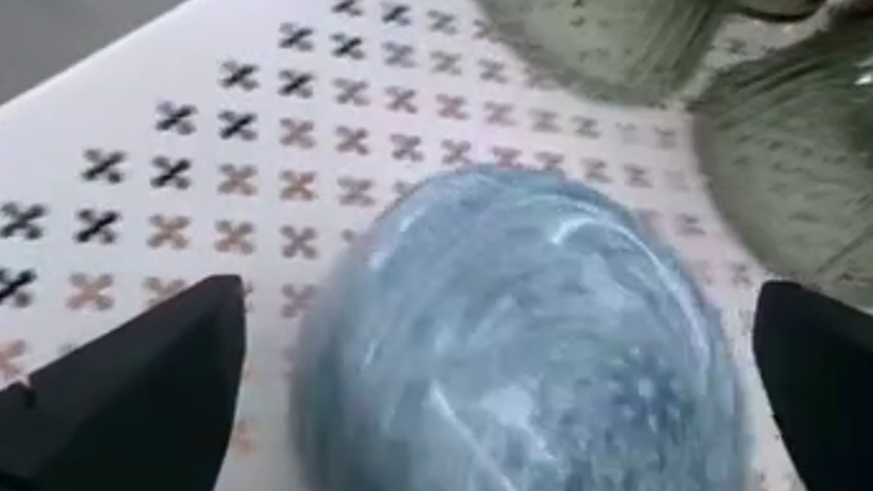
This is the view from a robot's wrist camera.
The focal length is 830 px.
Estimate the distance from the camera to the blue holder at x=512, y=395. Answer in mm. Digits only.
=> 91
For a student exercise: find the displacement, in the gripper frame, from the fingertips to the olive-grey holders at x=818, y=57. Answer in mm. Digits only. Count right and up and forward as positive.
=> (+76, +16, +87)
